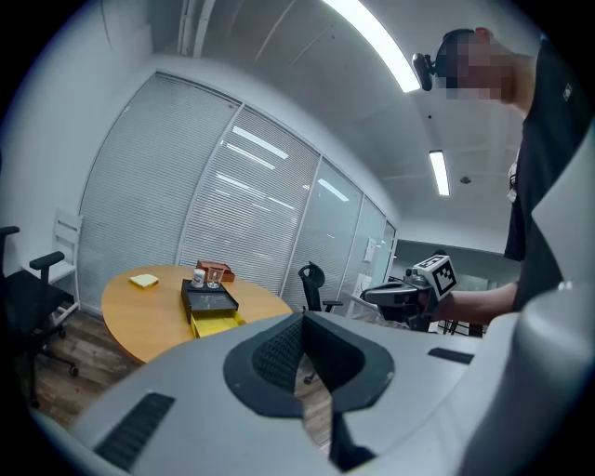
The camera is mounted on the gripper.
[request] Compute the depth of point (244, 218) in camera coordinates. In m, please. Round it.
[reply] 1.3 meters
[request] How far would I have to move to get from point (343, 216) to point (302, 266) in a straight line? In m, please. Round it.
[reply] 1.0 meters
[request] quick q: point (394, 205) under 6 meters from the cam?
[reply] yes
